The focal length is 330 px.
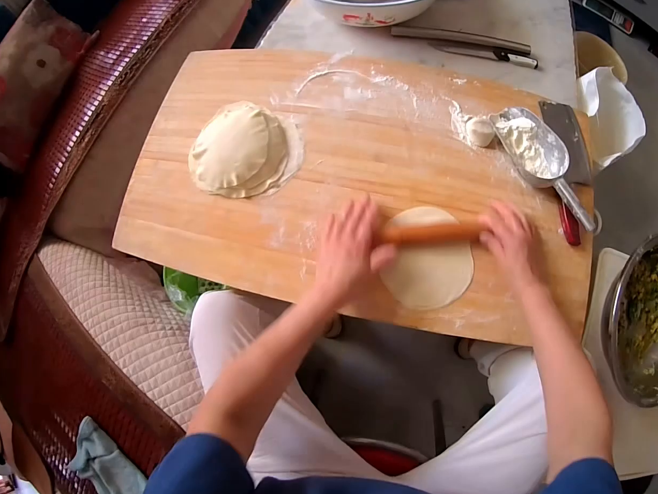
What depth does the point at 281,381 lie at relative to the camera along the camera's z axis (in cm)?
38.7

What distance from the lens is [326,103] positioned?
0.584 metres

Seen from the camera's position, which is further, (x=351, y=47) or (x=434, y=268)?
(x=351, y=47)

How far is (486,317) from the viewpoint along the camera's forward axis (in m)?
0.481

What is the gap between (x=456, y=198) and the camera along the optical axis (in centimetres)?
51.4

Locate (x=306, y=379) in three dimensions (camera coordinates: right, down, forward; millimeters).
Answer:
(-77, 401, 948)

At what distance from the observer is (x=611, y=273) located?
0.474m

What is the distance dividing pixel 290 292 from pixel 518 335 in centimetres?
38.1

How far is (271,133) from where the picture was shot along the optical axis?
0.565 meters

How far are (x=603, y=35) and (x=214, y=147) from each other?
1848 millimetres

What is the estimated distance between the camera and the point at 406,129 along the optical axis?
55.4cm

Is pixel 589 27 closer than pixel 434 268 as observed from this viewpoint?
No

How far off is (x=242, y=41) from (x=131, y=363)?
111.3 centimetres

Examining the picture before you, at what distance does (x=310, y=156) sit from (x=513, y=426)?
0.568 meters

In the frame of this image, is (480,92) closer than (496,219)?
No

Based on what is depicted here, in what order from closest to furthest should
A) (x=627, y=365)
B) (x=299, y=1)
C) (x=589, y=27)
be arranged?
(x=627, y=365)
(x=299, y=1)
(x=589, y=27)

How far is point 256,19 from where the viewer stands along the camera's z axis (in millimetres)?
1080

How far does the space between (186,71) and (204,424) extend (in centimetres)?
72.5

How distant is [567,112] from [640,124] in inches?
10.00

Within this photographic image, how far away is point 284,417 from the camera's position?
473mm

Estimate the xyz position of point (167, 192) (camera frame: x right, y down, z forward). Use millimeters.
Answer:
(-328, -106, 602)

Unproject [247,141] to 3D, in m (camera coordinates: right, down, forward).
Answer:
(-0.148, -0.184, 0.553)

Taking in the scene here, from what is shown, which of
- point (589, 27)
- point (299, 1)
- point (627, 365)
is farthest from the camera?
point (589, 27)
